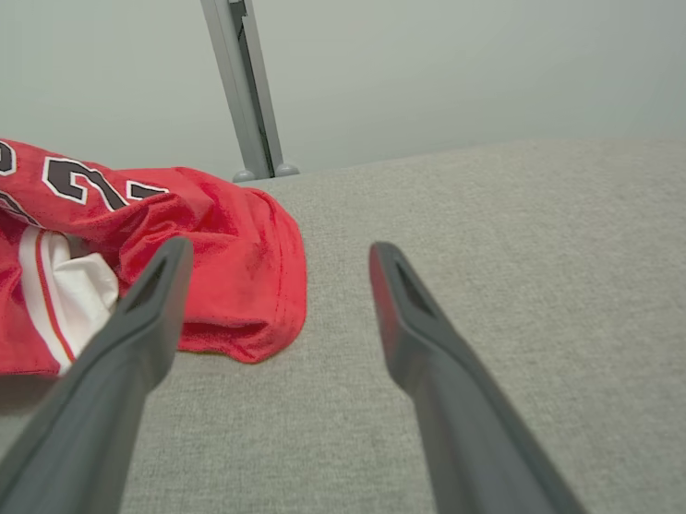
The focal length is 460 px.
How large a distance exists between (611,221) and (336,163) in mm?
465

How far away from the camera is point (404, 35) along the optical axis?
0.60 m

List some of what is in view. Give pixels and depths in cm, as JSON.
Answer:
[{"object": "garment", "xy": [67, 244], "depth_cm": 23.9}]

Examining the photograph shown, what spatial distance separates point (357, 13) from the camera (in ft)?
1.89

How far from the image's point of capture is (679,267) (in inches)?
9.97

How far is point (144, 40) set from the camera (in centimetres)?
57.6

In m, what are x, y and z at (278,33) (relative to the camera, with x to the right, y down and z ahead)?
(-0.087, -0.302, 0.585)

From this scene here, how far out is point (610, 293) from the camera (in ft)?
0.79

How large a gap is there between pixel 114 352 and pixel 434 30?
63.0 centimetres

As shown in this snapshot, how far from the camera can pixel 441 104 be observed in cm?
65.7

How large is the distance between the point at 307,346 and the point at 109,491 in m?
0.16

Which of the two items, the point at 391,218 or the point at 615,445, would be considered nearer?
the point at 615,445

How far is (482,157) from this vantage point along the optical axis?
0.40 meters

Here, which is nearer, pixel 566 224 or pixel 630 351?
pixel 630 351

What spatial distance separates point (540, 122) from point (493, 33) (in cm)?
15.3

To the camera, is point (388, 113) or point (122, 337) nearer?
point (122, 337)

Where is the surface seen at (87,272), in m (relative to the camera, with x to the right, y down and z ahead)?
(-0.141, 0.009, 0.234)

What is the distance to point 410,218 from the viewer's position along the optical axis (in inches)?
12.35
